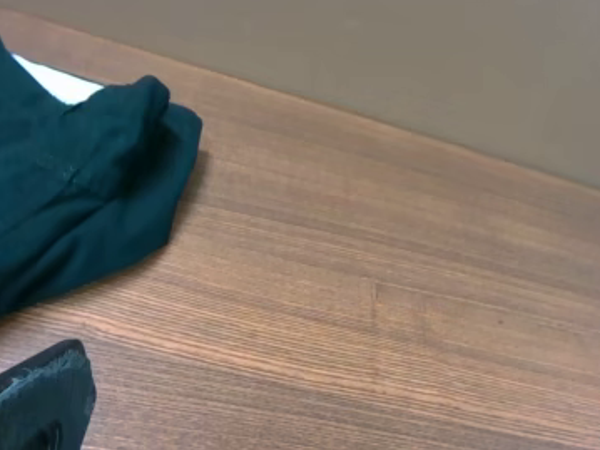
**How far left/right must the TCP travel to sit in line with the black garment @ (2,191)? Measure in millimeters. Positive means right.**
-191

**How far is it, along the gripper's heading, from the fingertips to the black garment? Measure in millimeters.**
185

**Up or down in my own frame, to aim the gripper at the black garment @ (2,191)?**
down

